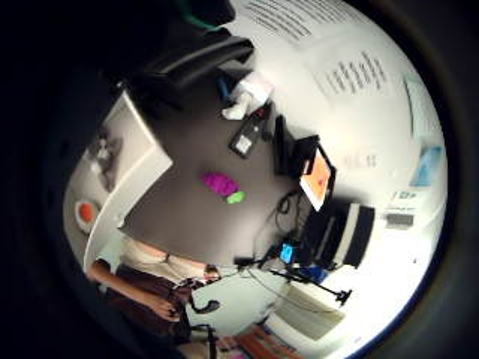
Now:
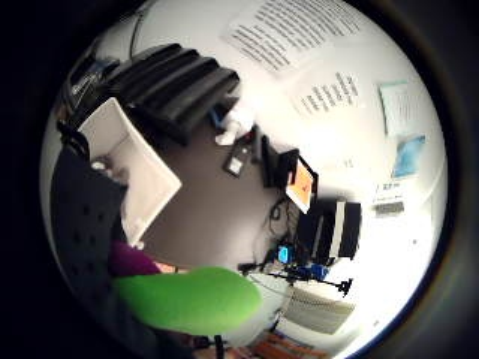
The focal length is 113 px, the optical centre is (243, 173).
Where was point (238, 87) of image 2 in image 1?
[252, 57]
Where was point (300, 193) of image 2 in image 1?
[315, 187]
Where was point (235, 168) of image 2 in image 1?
[243, 147]
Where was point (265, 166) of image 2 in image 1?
[279, 152]
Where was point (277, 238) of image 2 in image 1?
[283, 234]
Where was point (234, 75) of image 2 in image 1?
[246, 42]
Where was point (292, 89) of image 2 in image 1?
[315, 61]
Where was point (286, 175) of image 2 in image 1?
[302, 164]
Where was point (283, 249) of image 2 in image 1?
[287, 247]
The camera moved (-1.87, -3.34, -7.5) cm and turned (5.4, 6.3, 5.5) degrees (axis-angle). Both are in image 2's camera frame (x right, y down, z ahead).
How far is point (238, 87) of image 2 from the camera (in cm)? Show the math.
Match in image 1: (252, 57)
Lens distortion: too large to triangulate
Estimated depth ≈ 41.8 cm
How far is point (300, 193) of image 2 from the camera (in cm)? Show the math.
Match in image 1: (315, 187)
Lens distortion: too large to triangulate
Estimated depth ≈ 64.8 cm
